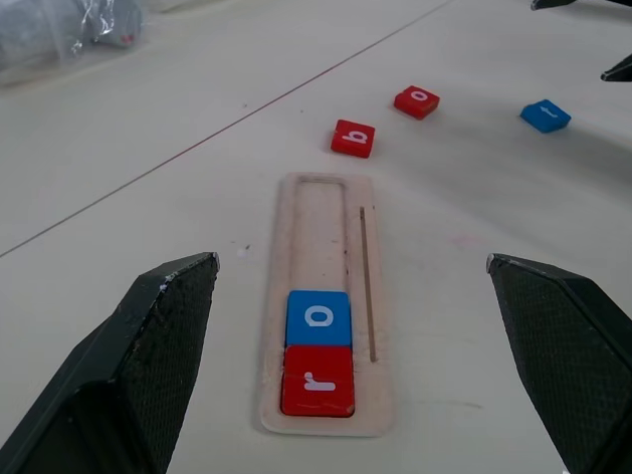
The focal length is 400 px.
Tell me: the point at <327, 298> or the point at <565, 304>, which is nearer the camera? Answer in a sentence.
Looking at the point at <327, 298> and the point at <565, 304>, the camera sits closer to the point at <565, 304>.
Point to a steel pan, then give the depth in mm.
This image doesn't seem to have a steel pan in it.
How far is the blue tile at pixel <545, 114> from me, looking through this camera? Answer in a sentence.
Seen from the camera, the blue tile at pixel <545, 114> lies at a depth of 328 millimetres.
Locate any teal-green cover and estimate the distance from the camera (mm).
I can't tell, because I don't see any teal-green cover.
